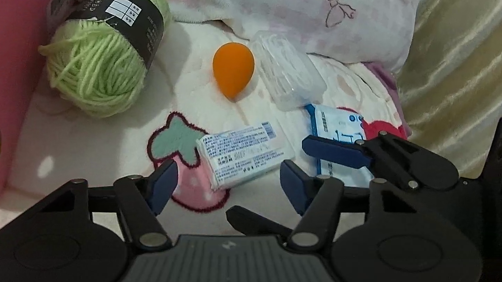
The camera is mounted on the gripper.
<question>If I drag the blue tissue pack straight toward the green yarn ball, which way does it move in the image, left or right?</question>
<answer>Left.</answer>
<question>Scanning this image left to right, as in English, would you reach the green yarn ball after or before the centre?</question>
<answer>Before.</answer>
<question>Someone sees this photo directly on a screen. Which half, left or right, should they look at to find the blue tissue pack?</question>
<answer>Right.</answer>
<question>Trimming one side off the image so that the pink box near <16, 63> stays in, which side goes, the right or left?</question>
<answer>Right.</answer>
